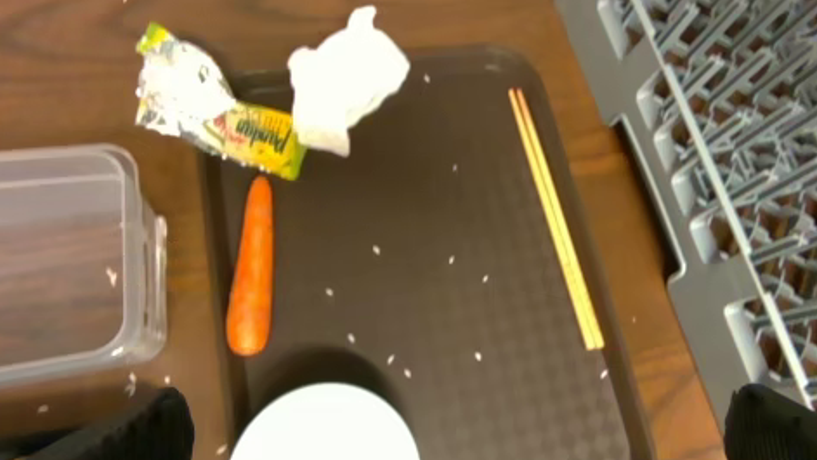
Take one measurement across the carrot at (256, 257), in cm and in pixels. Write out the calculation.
Real span ≈ 13.4 cm
Opposite edges: (244, 355), (266, 179)
Span in the image = √((266 - 244)² + (355 - 179)²) = 177 px
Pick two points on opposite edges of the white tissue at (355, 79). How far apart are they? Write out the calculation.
Real span ≈ 11.0 cm
Opposite edges: (293, 121), (400, 49)
Span in the image = √((400 - 293)² + (121 - 49)²) = 129 px
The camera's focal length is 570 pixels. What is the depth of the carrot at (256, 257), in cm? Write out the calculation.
Distance = focal length × real span / span in the image = 570 × 13.4 / 177 = 43.2 cm
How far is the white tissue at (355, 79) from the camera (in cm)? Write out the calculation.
Distance = focal length × real span / span in the image = 570 × 11.0 / 129 = 48.6 cm
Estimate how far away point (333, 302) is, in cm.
43.1
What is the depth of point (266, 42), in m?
0.497
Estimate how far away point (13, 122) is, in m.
0.435
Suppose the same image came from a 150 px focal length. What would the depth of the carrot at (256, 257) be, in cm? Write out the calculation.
Distance = focal length × real span / span in the image = 150 × 13.4 / 177 = 11.4 cm
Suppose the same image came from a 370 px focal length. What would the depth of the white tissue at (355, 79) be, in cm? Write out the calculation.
Distance = focal length × real span / span in the image = 370 × 11.0 / 129 = 31.6 cm
